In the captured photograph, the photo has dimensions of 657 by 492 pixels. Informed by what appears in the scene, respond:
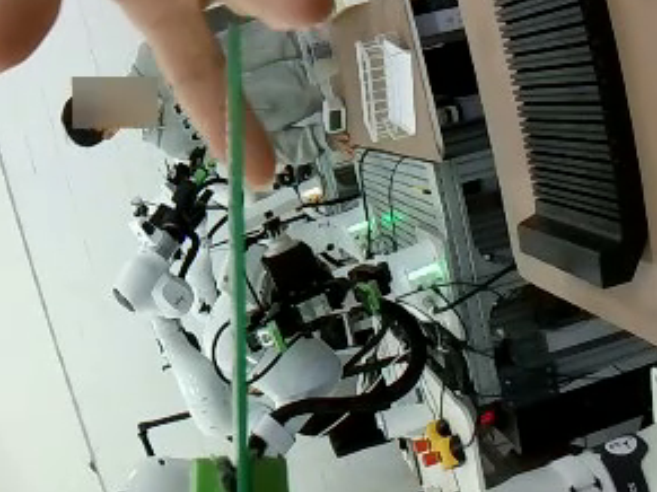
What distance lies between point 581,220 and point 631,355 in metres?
1.506

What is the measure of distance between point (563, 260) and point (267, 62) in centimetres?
233.1

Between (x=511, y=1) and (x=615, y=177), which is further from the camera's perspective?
(x=511, y=1)

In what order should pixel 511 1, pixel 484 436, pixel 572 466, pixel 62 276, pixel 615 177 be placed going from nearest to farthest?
1. pixel 615 177
2. pixel 511 1
3. pixel 572 466
4. pixel 484 436
5. pixel 62 276

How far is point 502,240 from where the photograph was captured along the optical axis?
2053mm

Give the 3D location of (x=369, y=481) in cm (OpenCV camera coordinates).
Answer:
(26.6, 141.2, 474.5)

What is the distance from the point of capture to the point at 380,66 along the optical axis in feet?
6.119

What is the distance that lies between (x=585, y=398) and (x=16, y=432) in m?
4.077

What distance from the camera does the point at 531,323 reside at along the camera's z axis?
2.273m

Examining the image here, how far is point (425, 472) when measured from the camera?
236.8 centimetres

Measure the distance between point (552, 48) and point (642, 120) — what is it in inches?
4.41

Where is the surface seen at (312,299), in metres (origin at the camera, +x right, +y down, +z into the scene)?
(-0.016, 0.055, 0.840)

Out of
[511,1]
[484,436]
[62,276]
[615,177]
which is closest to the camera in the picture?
[615,177]

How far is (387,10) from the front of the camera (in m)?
1.754

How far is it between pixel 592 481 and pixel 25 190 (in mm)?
4470

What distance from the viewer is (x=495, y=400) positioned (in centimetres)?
197.3

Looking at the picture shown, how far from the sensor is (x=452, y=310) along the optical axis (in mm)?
1895

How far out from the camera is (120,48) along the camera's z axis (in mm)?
4687

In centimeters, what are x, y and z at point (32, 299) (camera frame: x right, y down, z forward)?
(-184.9, 32.8, 484.1)

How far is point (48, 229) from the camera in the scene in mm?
4791

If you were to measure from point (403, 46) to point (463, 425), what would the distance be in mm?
928
